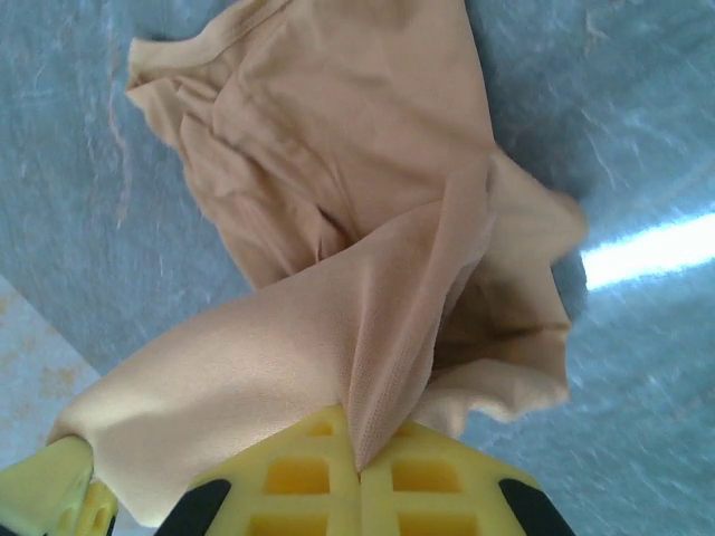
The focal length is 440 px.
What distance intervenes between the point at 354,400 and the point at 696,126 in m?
0.16

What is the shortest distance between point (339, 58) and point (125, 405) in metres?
0.17

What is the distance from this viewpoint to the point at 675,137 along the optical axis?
15.8 centimetres

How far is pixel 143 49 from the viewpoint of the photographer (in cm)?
24.8

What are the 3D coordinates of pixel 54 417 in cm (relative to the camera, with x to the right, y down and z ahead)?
(-44.8, 22.2, 62.9)

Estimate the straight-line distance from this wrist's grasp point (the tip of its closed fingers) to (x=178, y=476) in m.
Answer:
0.11

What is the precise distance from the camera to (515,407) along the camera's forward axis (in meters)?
0.19

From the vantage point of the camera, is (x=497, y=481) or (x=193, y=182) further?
(x=193, y=182)

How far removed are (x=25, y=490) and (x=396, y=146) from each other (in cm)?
20.4

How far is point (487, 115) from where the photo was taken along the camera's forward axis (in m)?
0.18

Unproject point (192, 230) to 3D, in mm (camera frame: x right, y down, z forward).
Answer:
(-128, -26, 330)

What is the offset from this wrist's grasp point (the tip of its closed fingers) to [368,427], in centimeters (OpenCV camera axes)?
(0.1, -0.7, -1.9)

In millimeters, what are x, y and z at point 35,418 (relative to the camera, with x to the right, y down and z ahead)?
(-465, 219, 616)

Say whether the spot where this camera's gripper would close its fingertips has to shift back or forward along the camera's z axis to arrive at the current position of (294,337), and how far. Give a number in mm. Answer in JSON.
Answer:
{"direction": "forward", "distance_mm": 24}

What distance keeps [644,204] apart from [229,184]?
0.21m

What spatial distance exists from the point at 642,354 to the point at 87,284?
0.52 m

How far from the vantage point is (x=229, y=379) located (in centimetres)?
13.4

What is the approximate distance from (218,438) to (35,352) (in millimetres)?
659

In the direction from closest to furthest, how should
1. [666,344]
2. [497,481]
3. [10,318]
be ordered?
[497,481] < [666,344] < [10,318]

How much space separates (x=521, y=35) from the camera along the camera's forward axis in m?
0.16

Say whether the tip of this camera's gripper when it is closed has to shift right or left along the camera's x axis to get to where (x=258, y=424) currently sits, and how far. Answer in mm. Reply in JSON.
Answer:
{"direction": "left", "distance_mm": 32}

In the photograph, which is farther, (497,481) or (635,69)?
(635,69)

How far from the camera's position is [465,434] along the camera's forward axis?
0.31 meters

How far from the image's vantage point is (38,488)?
16.6cm

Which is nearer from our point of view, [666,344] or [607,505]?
[666,344]

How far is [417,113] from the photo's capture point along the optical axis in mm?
190

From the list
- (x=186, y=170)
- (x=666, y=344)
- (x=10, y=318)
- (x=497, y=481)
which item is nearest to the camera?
(x=497, y=481)
